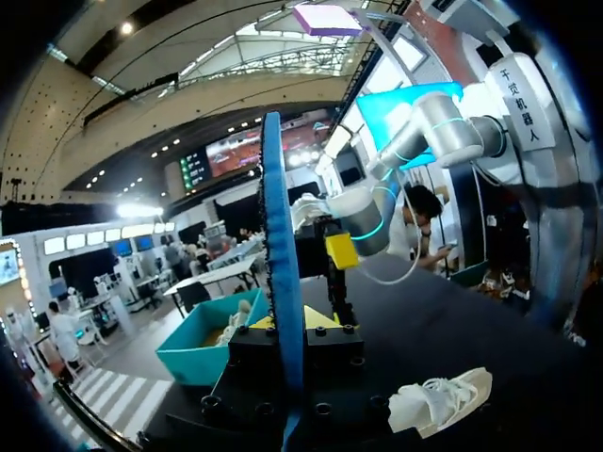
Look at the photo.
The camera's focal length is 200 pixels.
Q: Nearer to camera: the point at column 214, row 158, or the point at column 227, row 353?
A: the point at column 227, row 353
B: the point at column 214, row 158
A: A
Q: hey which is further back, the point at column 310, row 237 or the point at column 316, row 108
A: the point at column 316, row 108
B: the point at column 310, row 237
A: A
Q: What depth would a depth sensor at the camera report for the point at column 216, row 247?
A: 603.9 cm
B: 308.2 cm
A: A
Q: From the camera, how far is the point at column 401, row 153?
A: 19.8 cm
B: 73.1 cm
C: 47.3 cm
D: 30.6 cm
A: C
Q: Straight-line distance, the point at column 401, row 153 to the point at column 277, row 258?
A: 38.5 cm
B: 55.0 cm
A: B
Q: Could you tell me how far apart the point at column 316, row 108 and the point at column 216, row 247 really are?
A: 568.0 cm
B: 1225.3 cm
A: A
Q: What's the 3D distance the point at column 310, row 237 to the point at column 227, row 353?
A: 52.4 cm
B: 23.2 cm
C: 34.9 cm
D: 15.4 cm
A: C
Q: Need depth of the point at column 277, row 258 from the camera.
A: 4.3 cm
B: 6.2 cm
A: B
